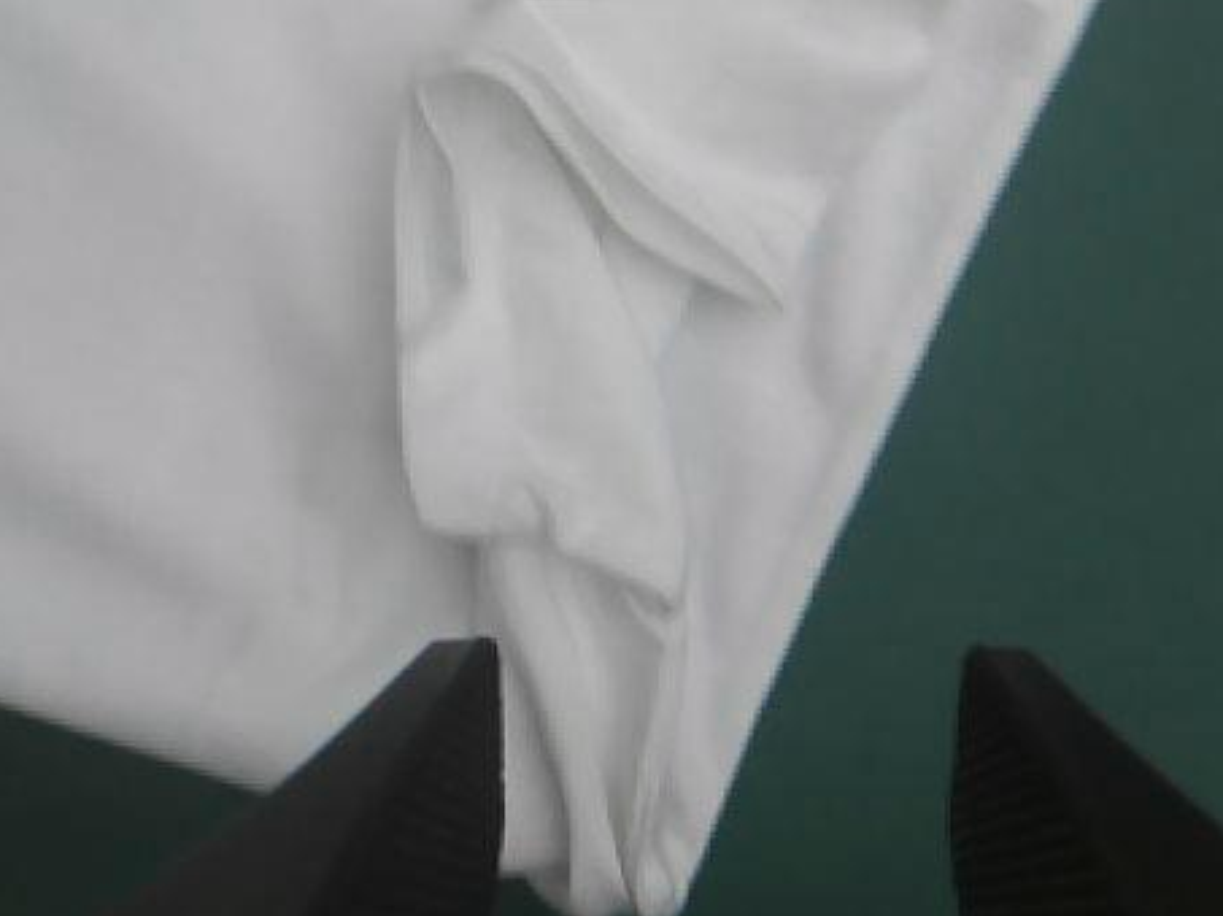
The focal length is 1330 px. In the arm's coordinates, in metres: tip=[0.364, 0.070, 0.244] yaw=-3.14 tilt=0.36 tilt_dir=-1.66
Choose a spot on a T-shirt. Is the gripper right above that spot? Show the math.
T-shirt: pixel (414, 222)
Going straight down, the gripper lands at: (692, 538)
Gap right in the image: about -0.059 m
Gap up in the image: about 0.064 m
Image right, in the arm's axes = (cos(yaw), sin(yaw)) = (cos(-3.14), sin(-3.14)) = (-1.000, -0.002)
Image up, in the arm's axes = (-sin(yaw), cos(yaw)) = (0.002, -1.000)
Move = gap right * image right + gap up * image up = -0.059 * (-1.000, -0.002) + 0.064 * (0.002, -1.000) = (0.059, -0.064) m
Target = tip + move = (0.364, 0.070) + (0.059, -0.064) = (0.423, 0.006) m
Distance to move = sqrt(0.059^2 + (-0.064)^2) = 0.087 m
Lined up (within 0.02 m)? 0.087 >= 0.02, so no
